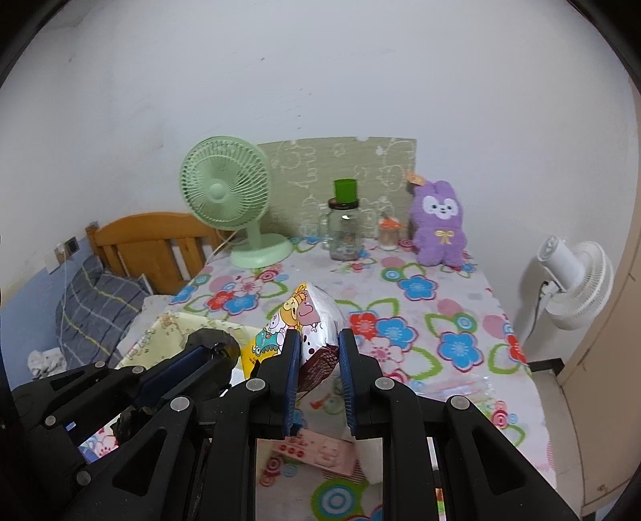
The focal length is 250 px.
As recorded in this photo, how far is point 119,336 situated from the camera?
675mm

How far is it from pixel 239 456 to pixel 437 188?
0.654m

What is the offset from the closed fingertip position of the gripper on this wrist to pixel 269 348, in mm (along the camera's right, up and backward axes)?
(-30, -7, -9)

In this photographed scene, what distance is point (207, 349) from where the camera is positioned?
0.432 feet

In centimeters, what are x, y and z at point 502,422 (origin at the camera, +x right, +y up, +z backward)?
(23.8, -19.2, -21.0)

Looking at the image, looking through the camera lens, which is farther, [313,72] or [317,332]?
[313,72]

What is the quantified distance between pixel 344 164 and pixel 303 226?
0.720ft

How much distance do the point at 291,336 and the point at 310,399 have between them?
225 mm

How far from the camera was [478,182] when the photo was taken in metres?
0.539

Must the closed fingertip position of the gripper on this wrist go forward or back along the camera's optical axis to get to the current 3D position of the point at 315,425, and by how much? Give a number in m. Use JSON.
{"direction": "forward", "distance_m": 0.131}

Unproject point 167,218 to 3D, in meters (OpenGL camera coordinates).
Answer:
(-0.541, 0.200, -0.747)

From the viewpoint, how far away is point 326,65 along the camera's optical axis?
1.496 feet

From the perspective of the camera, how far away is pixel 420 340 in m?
0.358

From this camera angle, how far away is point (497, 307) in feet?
1.290

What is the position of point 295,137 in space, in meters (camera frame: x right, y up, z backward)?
(-0.061, 0.364, -0.583)

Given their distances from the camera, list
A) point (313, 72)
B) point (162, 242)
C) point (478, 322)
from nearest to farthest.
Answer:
1. point (478, 322)
2. point (313, 72)
3. point (162, 242)

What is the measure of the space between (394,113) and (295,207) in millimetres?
381

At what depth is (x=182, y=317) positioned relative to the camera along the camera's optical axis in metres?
0.301

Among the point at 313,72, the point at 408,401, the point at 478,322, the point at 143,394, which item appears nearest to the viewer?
the point at 408,401

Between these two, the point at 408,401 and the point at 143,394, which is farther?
the point at 143,394

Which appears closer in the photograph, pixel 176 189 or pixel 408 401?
pixel 408 401

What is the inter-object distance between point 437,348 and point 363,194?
1.471ft

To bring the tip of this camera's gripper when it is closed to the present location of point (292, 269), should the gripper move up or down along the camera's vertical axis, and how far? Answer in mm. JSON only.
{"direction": "up", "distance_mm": 47}

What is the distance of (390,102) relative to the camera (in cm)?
48.7

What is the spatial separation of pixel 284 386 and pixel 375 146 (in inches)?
24.60

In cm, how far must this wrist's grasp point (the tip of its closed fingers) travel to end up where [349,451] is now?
18.8

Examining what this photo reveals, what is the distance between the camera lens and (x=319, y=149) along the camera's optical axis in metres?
0.592
